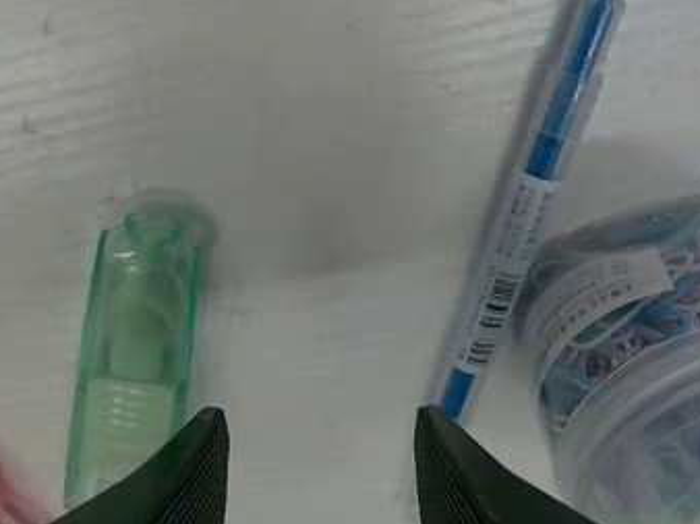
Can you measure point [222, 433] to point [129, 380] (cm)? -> 4.9 centimetres
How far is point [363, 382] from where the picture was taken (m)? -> 0.191 metres
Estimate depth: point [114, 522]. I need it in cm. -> 8.9 centimetres
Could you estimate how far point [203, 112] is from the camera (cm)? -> 15.4 centimetres
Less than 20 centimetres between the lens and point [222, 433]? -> Yes
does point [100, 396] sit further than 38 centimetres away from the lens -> No
